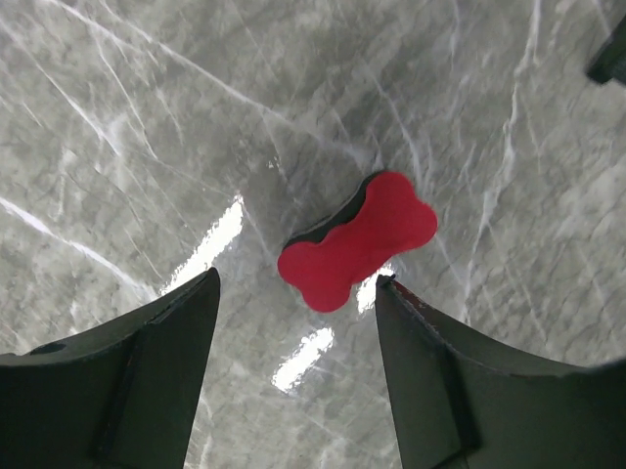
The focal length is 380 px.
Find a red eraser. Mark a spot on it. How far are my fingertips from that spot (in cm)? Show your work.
Where the fingertips would meet: at (296, 282), depth ≈ 14.9 cm
Red eraser: at (394, 224), depth ≈ 16.7 cm
Forward = object depth - fingertip depth = 16.7 - 14.9 = 1.8 cm
Right of the fingertips ≈ 4.2 cm
Down from the fingertips ≈ -2.3 cm
Straight-line distance = √(forward² + right² + down²) = √(1.8² + 4.2² + (-2.3)²) = 5.1 cm
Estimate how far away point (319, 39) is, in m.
0.171
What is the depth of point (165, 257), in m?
0.196
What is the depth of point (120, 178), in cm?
18.6
